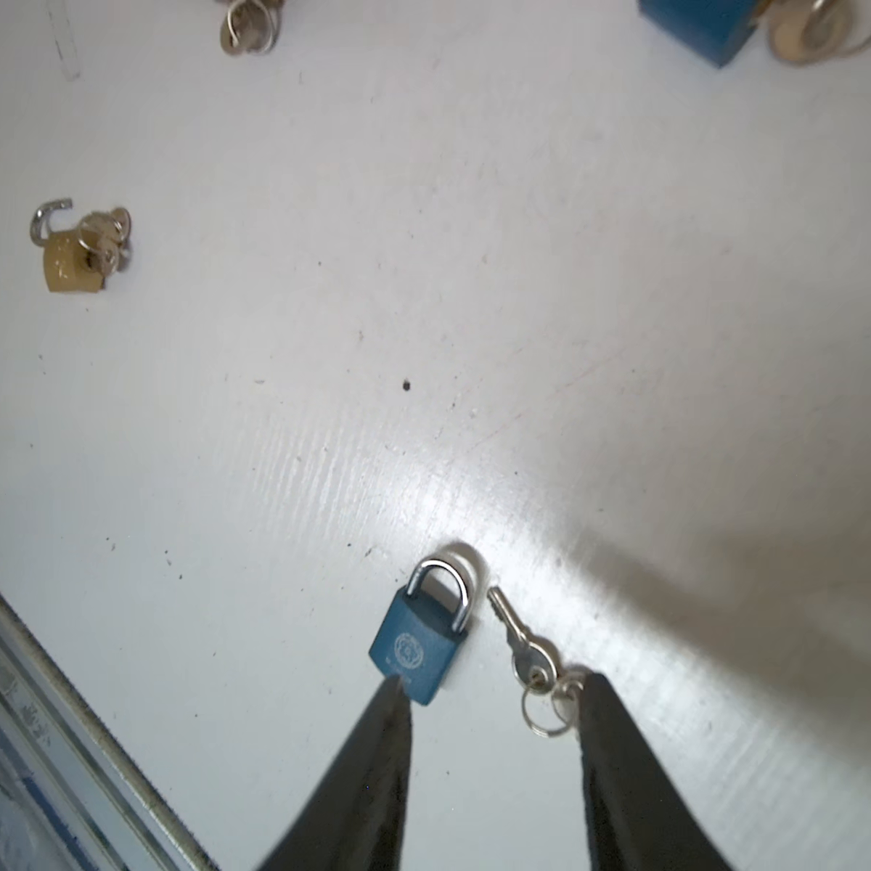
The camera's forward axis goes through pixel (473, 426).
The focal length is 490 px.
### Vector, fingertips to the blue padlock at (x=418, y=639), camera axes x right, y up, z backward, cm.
(-2.2, -0.9, -5.0)

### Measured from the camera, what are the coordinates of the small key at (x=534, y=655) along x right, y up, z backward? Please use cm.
(1.1, -6.2, -14.1)

